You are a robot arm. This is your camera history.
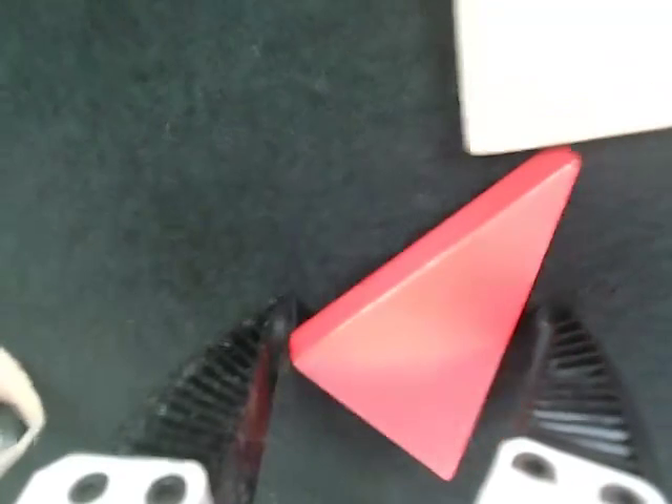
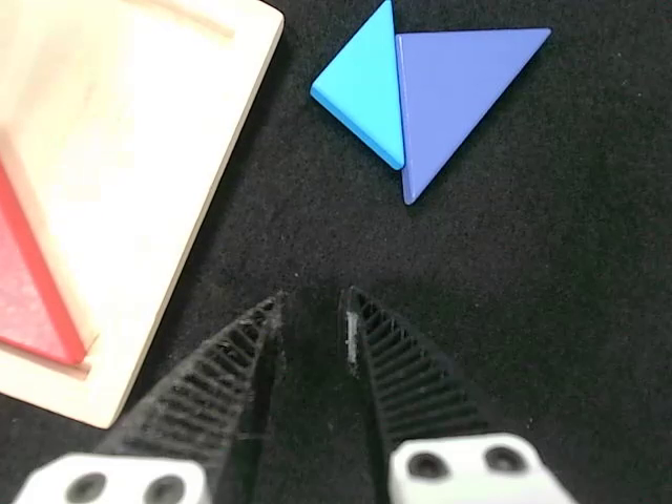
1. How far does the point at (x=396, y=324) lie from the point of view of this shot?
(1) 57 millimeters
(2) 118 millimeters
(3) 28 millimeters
(2)
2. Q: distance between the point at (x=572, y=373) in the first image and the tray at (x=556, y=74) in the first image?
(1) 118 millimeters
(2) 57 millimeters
(2)
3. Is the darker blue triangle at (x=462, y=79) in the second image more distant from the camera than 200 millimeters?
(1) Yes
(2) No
(2)
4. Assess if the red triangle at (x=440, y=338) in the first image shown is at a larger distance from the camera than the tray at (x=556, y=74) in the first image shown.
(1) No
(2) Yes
(2)
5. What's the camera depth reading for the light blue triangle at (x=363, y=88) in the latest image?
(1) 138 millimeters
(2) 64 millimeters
(1)
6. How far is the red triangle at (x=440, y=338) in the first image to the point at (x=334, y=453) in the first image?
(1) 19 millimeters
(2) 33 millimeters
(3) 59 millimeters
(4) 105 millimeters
(3)
